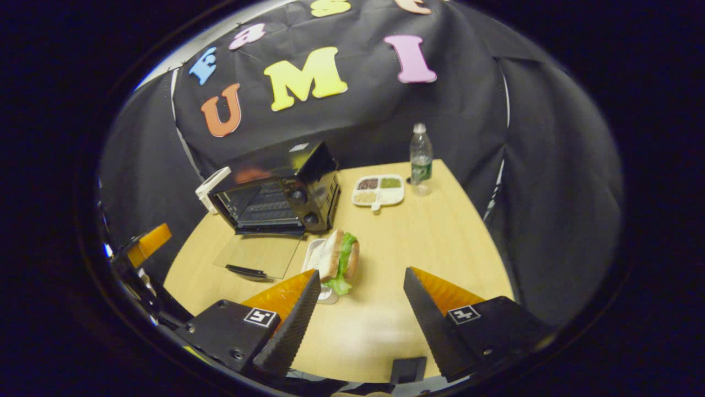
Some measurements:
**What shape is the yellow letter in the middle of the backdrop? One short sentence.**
It is shaped like a capital M.

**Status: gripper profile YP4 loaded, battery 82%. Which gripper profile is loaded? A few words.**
Profile YP4

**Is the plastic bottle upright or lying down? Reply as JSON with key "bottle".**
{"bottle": "upright"}

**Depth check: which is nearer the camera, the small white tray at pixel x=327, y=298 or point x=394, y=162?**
small white tray at pixel x=327, y=298

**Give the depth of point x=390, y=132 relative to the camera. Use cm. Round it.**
66

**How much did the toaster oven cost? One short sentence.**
I can't tell its price from the photo.

